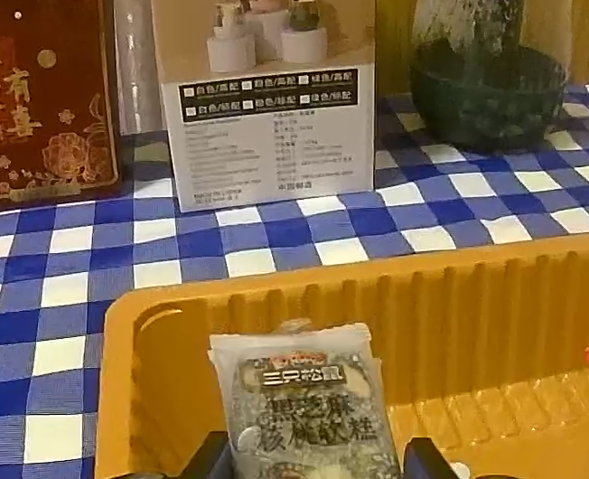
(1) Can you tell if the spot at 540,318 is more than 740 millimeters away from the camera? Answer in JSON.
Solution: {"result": false}
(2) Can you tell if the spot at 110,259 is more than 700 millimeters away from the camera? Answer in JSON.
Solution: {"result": false}
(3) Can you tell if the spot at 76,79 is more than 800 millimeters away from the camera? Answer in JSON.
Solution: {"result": false}
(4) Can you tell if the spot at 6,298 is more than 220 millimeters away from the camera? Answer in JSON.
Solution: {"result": true}
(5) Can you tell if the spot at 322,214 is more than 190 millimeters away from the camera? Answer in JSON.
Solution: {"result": true}
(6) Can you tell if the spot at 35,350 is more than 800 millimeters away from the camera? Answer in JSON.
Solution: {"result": false}
